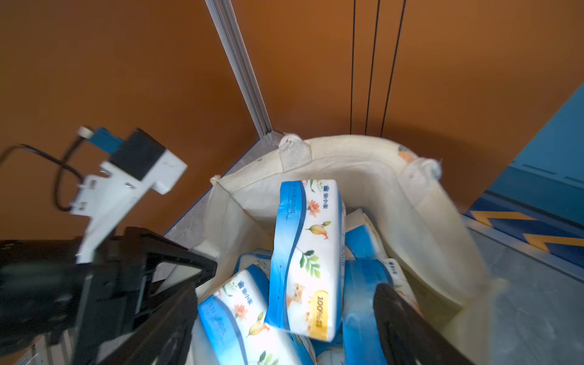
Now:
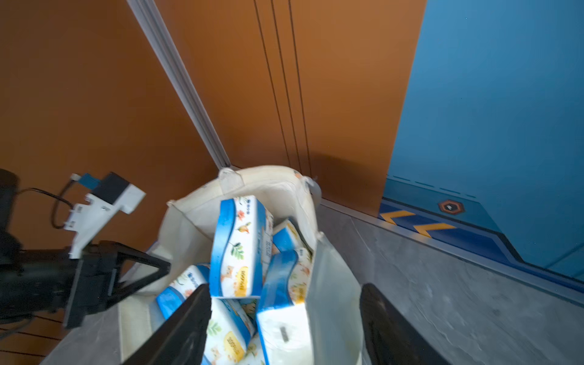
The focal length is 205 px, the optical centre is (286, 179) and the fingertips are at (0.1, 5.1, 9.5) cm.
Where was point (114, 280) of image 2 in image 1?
[143, 291]
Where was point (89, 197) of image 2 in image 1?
[106, 166]
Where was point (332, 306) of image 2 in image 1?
out of view
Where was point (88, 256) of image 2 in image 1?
[102, 267]
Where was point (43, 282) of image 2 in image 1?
[38, 297]
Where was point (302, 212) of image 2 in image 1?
[411, 212]
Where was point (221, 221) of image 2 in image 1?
[284, 213]
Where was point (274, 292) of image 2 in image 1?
[370, 341]
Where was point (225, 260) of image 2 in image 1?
[292, 274]
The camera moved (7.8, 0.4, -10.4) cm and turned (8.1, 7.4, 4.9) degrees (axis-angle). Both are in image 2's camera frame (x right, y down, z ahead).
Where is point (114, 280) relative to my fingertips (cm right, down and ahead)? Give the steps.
In image 1: (143, 291)
Lens distortion: small
Without the rotation = (143, 291) rotated by (-8.1, -7.4, -4.9) degrees = (95, 365)
Parallax in y = 365 - 280 = 85 px
Pixels from centre = 365 - 179 = 186 px
Depth = (focal length * move down - pixels from centre * move ahead) / parallax = (205 * 0.4 - 186 * (-10.4)) / 85 = (82 - (-1934.4)) / 85 = 2016.4 / 85 = 23.7 cm
Right of the camera ~ -19.9 cm
Down from the camera ~ 10.9 cm
From the fingertips = (right, down, depth) - fingertips = (-19.9, 10.9, 23.7) - (0.1, 5.1, 9.5) = (-20.0, 5.8, 14.2) cm
Is that point where the fingertips would close? no
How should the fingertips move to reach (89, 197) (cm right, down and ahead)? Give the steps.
In image 1: (106, 166)
Lens distortion: small
Without the rotation = (106, 166) rotated by (-8.1, -7.4, -4.9) degrees = (52, 214)
Parallax in x = 52 - 89 = -37 px
Pixels from centre = 52 - 286 = -234 px
Depth = (focal length * move right - pixels from centre * move ahead) / parallax = (205 * 7.8 - (-234) * (-10.4)) / (-37) = (1599 - 2433.6) / (-37) = -834.6 / (-37) = 22.6 cm
Right of the camera = (x - centre x) * depth / focal length = (89 - 286) * 22.6 / 205 = -21.7 cm
Down from the camera = (y - centre y) * depth / focal length = (197 - 179) * 22.6 / 205 = 2.0 cm
From the fingertips = (right, down, depth) - fingertips = (-21.7, 2.0, 22.6) - (0.1, 5.1, 9.5) = (-21.8, -3.1, 13.1) cm
Is that point where the fingertips would close? no
